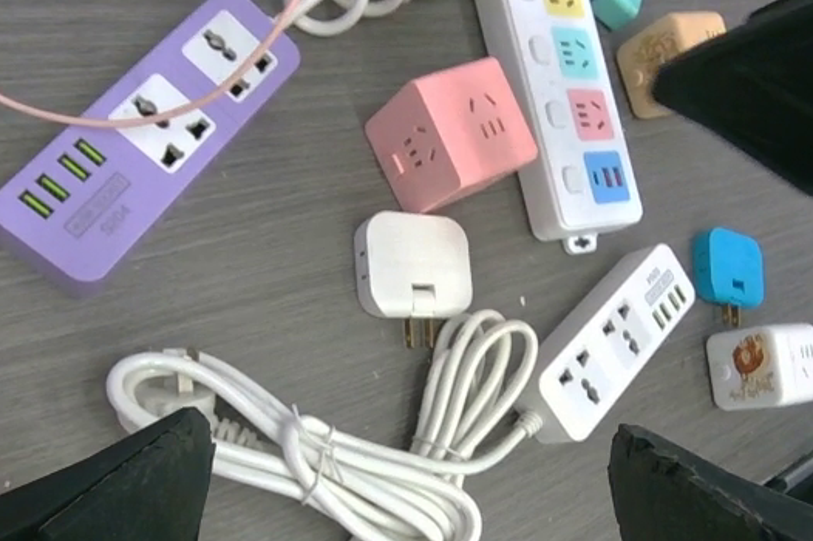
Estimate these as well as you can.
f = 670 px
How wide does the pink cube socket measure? Roughly 8.1 centimeters
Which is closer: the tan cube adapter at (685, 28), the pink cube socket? The pink cube socket
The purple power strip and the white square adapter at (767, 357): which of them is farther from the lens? The white square adapter
